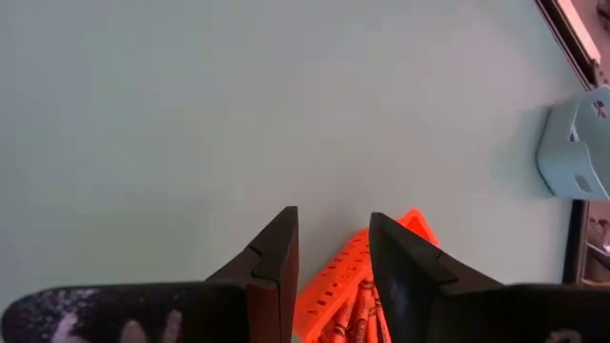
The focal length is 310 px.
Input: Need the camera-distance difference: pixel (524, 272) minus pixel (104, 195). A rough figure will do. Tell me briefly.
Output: Close to 209mm.
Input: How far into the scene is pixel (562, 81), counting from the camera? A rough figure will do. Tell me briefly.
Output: Depth: 502mm.
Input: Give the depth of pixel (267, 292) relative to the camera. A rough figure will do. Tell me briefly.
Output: Somewhere near 60mm.
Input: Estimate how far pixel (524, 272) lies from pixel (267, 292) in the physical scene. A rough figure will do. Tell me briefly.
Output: Straight line: 419mm.
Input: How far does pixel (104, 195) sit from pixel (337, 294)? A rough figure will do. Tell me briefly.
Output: About 132mm.
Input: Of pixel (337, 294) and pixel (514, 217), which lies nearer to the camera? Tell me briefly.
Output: Pixel (337, 294) sits closer.
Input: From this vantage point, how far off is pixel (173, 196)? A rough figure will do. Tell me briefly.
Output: About 176mm.
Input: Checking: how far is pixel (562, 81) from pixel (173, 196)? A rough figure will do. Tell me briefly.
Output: About 613mm apart.
